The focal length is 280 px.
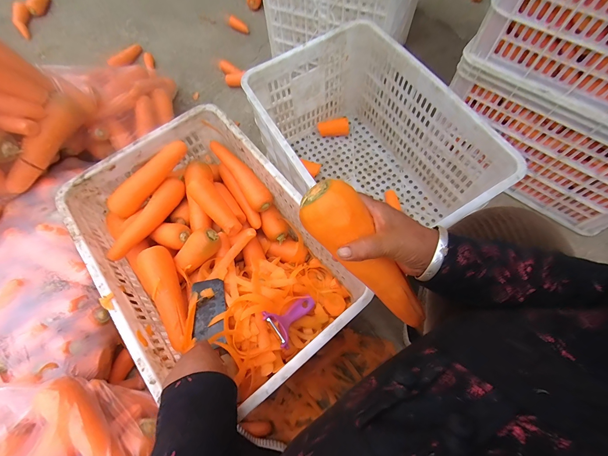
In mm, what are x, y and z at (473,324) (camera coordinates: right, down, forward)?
(139, 79, 229)

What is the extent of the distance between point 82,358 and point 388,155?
0.839 m

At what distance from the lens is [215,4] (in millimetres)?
1024

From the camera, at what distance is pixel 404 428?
7.24 inches

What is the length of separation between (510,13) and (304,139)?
51.5 cm

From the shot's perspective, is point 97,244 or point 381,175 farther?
point 381,175

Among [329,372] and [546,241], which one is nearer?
[546,241]

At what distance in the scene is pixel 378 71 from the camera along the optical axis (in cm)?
65.2

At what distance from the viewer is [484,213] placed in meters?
0.358

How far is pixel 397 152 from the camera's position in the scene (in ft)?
2.539

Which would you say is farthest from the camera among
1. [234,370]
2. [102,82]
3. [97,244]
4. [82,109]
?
[102,82]

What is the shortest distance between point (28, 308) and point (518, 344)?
72.0cm

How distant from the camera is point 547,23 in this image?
425 millimetres

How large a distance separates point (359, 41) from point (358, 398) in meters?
0.703

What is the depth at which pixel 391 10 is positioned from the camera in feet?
1.895

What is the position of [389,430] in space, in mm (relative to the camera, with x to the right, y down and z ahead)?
(57, 134, 185)

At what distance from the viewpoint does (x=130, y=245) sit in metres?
0.533

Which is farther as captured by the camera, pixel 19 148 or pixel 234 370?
pixel 19 148

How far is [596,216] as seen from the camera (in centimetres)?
59.3

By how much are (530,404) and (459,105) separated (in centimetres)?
51.2

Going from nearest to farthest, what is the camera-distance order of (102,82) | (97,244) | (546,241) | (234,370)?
(546,241)
(234,370)
(97,244)
(102,82)

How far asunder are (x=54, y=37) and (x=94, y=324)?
0.988m

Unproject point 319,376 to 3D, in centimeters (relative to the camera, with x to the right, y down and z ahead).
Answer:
(3.6, 33.3, 62.8)
